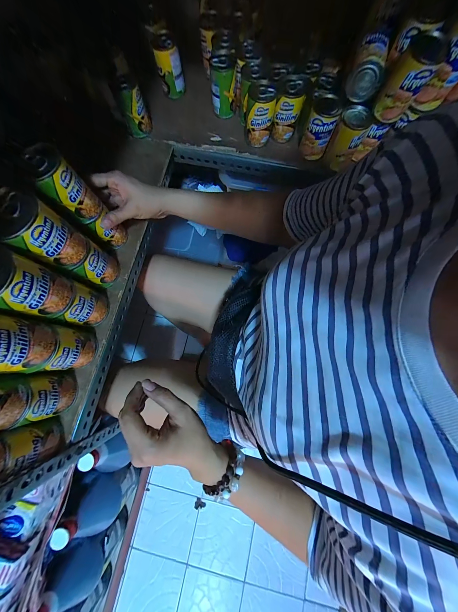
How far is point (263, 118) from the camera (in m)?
0.405
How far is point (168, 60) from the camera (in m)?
0.445
